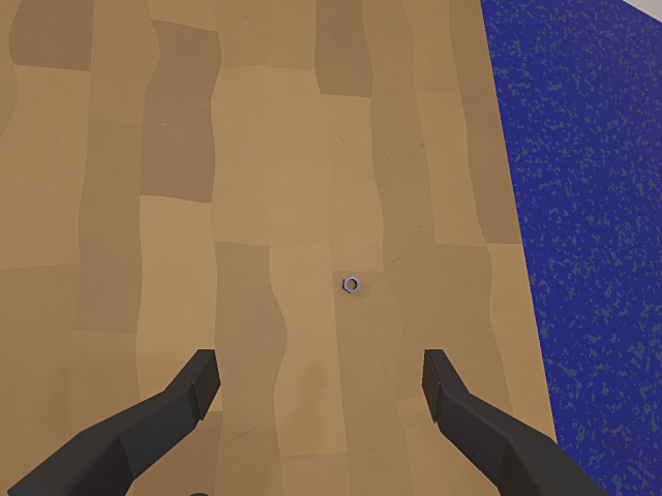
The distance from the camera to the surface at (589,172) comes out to 10.1 inches.
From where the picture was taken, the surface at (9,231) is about 6.5 inches away.
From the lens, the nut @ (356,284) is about 7.7 inches away.
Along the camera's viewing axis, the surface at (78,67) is 7.4 inches out.
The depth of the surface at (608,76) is 11.1 inches.
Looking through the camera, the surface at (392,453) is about 7.3 inches away.
